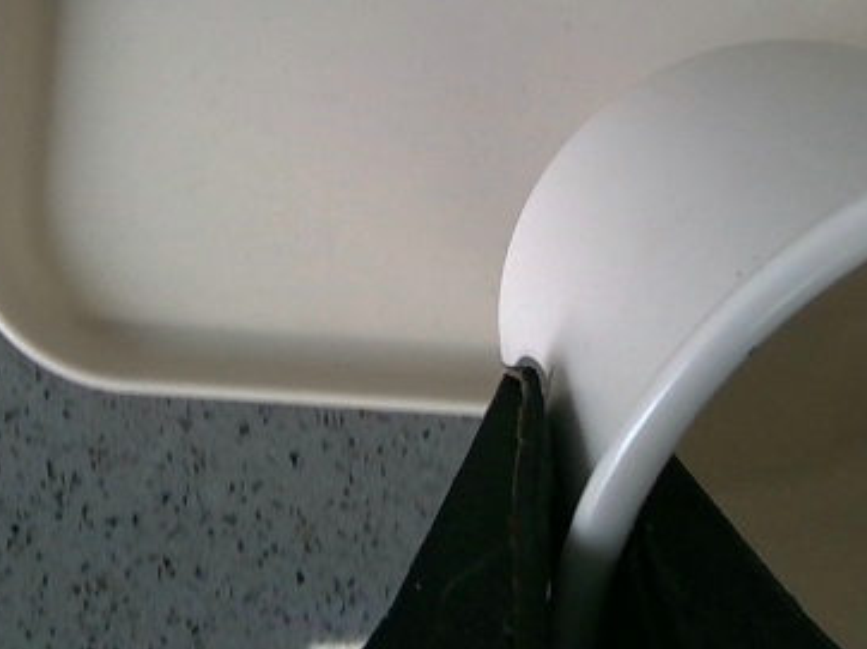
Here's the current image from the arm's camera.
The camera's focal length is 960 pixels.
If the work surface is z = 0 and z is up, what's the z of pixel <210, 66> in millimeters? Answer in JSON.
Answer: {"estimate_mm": 0}
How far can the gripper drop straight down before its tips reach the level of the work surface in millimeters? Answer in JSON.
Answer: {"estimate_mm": 98}
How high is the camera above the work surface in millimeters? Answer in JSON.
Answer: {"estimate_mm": 195}
